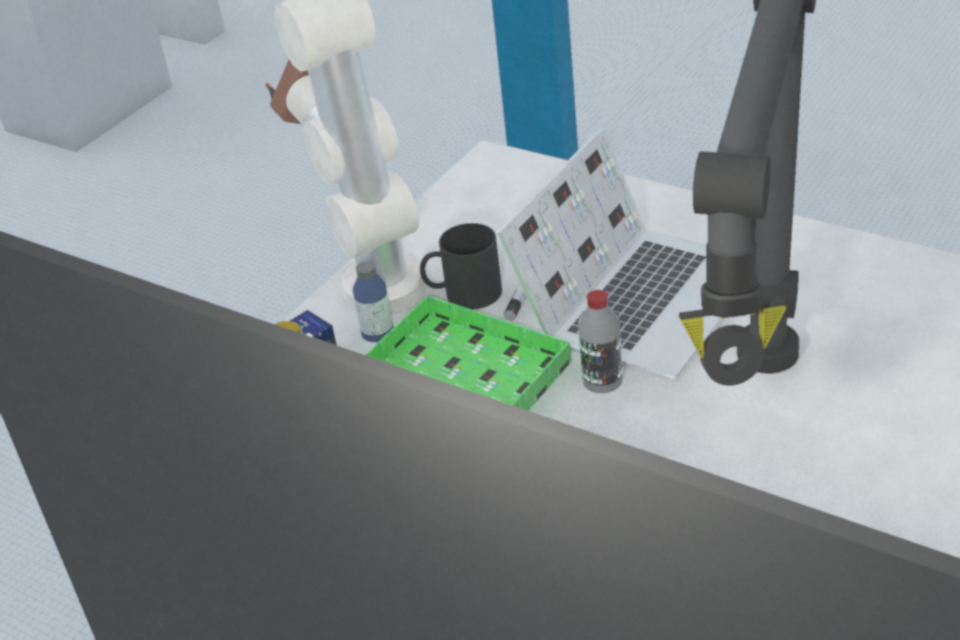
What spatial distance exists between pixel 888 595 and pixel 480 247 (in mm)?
1255

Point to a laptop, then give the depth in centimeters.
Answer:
(610, 255), 228.2 centimeters

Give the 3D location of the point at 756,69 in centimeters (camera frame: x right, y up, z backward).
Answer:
(32.4, 29.3, -165.0)

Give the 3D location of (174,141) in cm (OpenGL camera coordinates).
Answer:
(-93.6, 54.7, -431.9)

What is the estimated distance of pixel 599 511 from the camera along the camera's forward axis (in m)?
1.265

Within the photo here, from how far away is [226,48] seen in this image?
4786 millimetres

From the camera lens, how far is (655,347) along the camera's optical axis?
211.8 cm

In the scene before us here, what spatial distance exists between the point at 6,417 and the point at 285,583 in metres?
0.456

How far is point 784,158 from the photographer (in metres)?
1.902

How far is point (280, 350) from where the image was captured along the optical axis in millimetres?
1395

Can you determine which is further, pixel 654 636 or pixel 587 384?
pixel 587 384

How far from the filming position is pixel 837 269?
2.243 m

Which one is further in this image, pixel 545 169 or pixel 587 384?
pixel 545 169

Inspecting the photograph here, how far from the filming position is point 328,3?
2.026 metres

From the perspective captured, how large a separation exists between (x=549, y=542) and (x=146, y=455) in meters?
0.581

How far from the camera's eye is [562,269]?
218.7 cm

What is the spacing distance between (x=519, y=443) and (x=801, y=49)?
831mm

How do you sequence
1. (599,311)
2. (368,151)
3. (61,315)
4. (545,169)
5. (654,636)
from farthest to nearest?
(545,169), (368,151), (599,311), (61,315), (654,636)
